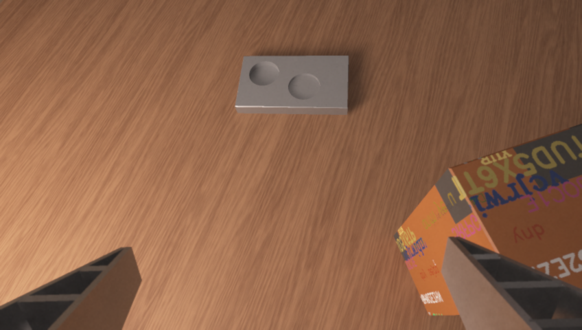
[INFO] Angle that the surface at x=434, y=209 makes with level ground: 90 deg
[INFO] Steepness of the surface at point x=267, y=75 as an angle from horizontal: 0 deg
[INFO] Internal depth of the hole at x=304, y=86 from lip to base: 0.3 centimeters
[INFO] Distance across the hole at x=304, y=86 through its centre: 3.2 centimeters
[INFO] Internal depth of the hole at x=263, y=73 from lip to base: 0.6 centimeters
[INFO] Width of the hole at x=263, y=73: 3.2 centimeters
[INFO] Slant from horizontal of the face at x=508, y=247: 0 deg
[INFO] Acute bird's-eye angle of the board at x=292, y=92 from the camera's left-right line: 5 deg
